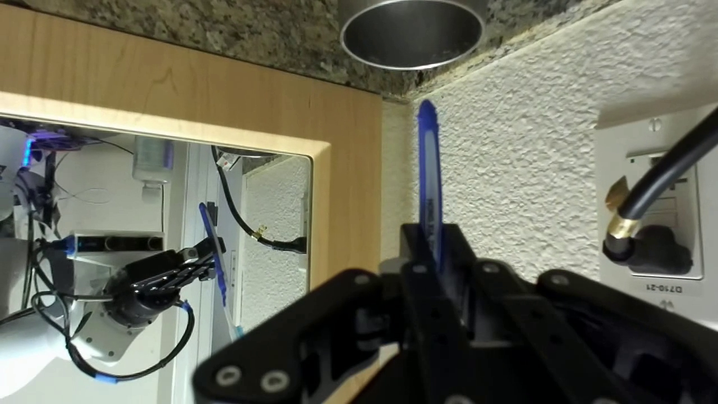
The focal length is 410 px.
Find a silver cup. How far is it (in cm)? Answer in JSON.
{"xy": [412, 33], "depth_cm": 27.1}
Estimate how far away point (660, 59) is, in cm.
23.6
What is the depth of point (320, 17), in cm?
35.3
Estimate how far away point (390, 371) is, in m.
0.088
